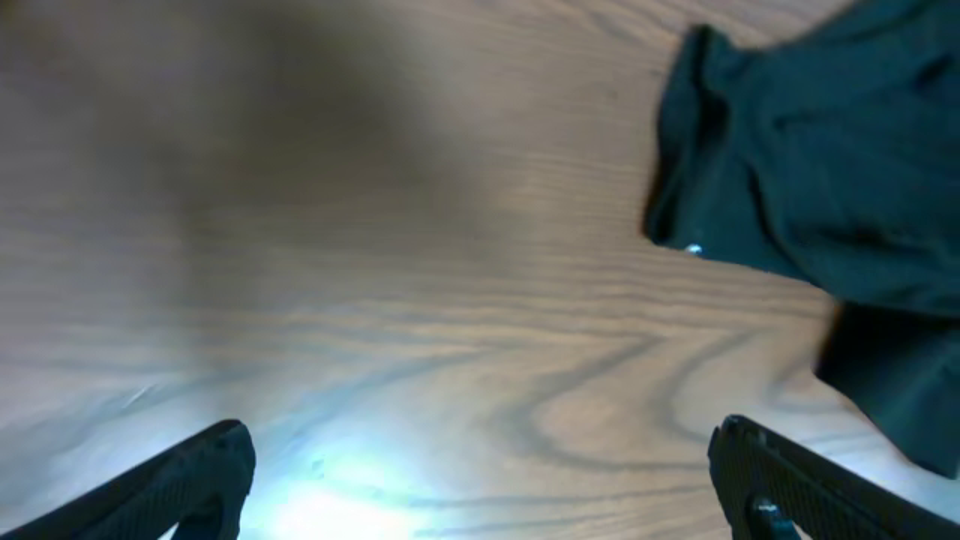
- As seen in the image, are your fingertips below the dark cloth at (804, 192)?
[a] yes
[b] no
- a
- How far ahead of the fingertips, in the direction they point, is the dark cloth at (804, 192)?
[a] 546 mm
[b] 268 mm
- b
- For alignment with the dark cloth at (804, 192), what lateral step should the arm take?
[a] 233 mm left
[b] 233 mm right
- b
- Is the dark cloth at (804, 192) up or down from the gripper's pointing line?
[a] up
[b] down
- b
